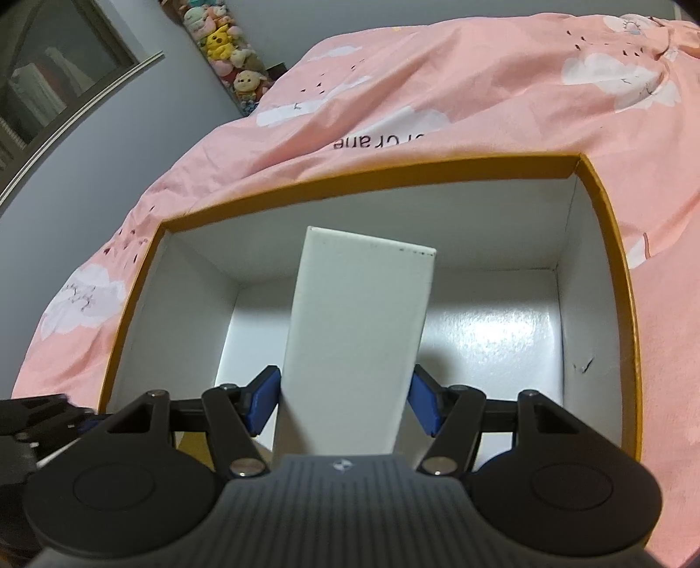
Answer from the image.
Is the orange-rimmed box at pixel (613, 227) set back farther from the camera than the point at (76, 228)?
no

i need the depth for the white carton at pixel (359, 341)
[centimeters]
12 centimeters

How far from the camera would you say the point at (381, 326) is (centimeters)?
12 centimeters

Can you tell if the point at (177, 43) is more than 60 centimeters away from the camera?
yes

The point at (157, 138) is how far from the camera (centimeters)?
128 centimeters

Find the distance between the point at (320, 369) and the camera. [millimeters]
120 millimeters

